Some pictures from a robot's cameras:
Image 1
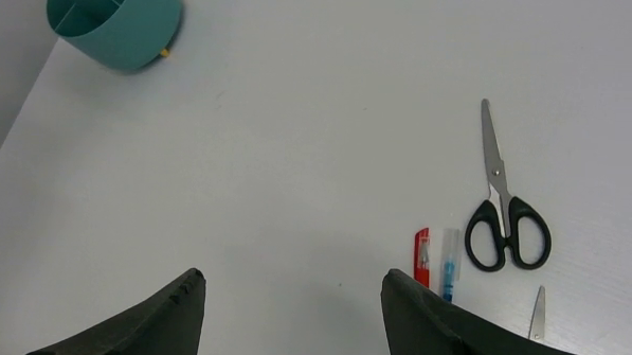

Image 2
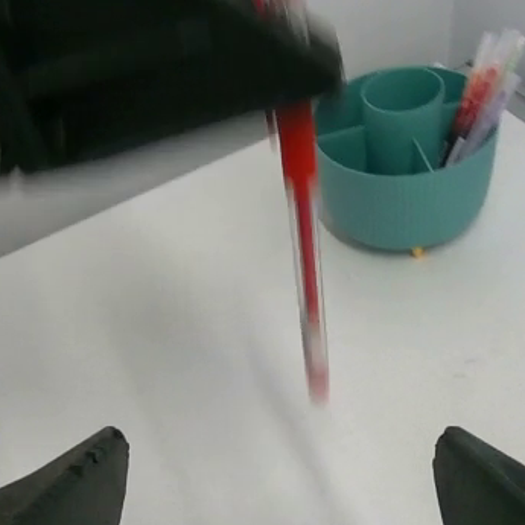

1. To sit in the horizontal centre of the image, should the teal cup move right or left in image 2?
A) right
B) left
B
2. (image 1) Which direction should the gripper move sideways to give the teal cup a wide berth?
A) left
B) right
B
